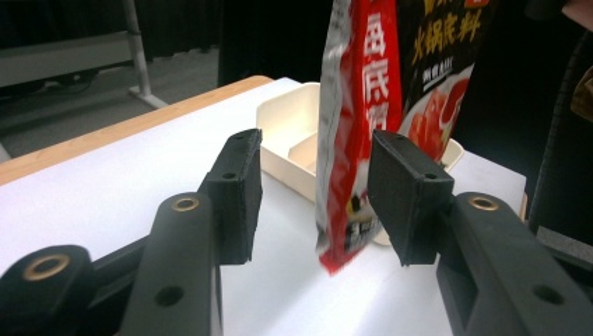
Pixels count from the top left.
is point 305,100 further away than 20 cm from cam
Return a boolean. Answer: true
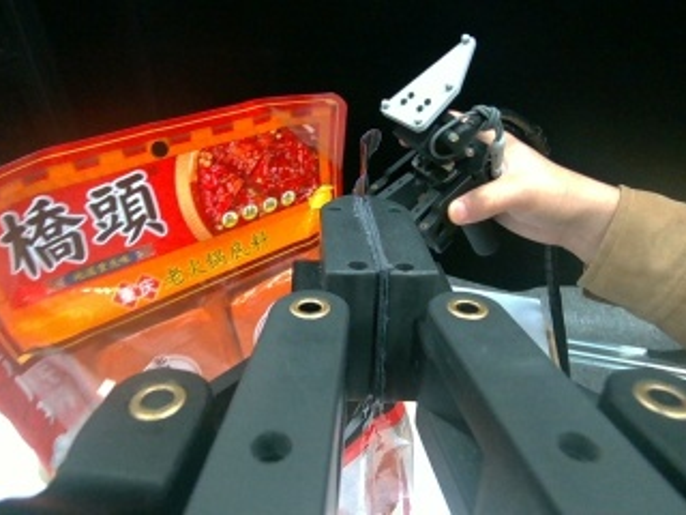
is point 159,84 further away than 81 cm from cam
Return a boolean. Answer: true
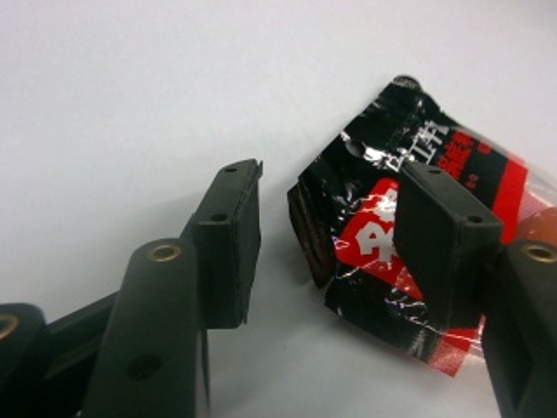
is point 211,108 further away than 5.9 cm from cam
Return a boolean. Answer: true
